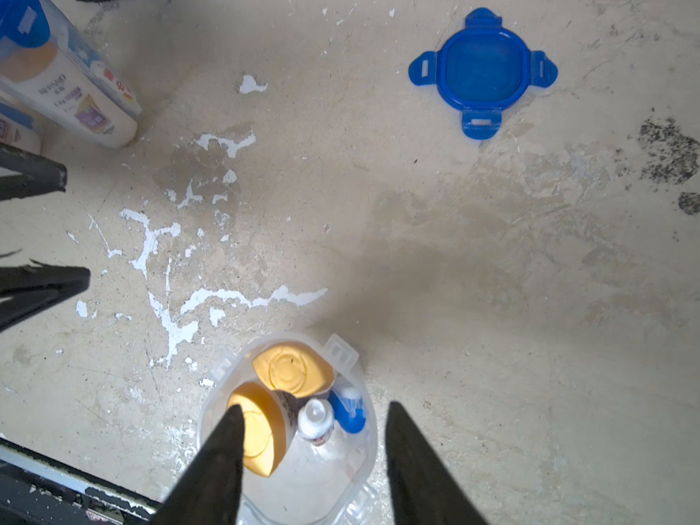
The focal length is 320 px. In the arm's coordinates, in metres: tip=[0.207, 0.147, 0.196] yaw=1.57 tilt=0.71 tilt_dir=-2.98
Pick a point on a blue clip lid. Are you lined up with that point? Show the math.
Blue clip lid: at (482, 71)
Going straight down, the gripper lands at: (332, 383)
Error right in the picture ≈ 0.136 m
Error up in the picture ≈ 0.244 m
Picture right, in the arm's axes = (cos(yaw), sin(yaw)) = (cos(1.57), sin(1.57)) = (0.001, 1.000)
Picture up, in the arm's axes = (-sin(yaw), cos(yaw)) = (-1.000, 0.001)
Move = error right · picture right + error up · picture up = 0.136 · (0.001, 1.000) + 0.244 · (-1.000, 0.001) = (-0.244, 0.136) m
New position = tip + move = (0.207, 0.147) + (-0.244, 0.136) = (-0.037, 0.283) m
Length of the move = √((-0.244)² + 0.136²) = 0.279 m
Lined up (within 0.02 m)? 0.279 ≥ 0.02, so no
